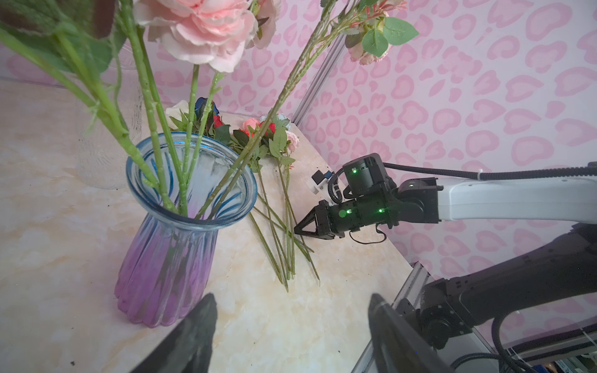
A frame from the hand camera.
(1) If pixels are streamed from the bottom row upward, does the vase at (166, 264) arrive before the thin green flower stem at (241, 162)?
A: no
B: yes
Solution: B
(2) To back off from the pale pink flower at (204, 30), should the gripper head left or right in the camera's view?
A: left
B: right
Solution: B
(3) Cutting away the image from the bottom up, is the vase at (166, 264) gone before the pale pink flower at (204, 30)?
A: yes
B: no
Solution: A
(4) Say the pale pink flower at (204, 30) is blown rightward. Does it drift toward the middle or the edge of the image?
A: the middle
B: the edge
Solution: A
